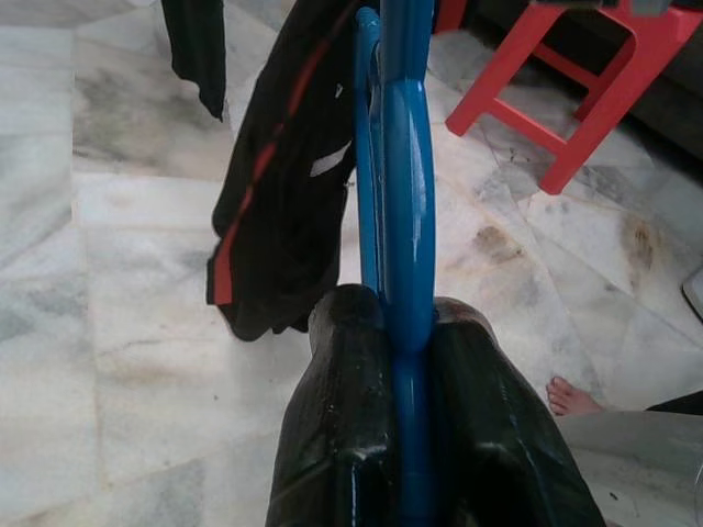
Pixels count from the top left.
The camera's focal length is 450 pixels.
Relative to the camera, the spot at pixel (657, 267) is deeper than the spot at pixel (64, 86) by 173 mm.
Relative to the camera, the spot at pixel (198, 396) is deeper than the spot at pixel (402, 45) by 634 mm.
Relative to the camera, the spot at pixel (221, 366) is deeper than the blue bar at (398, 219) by 662 mm.
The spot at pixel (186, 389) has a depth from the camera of 705 mm.
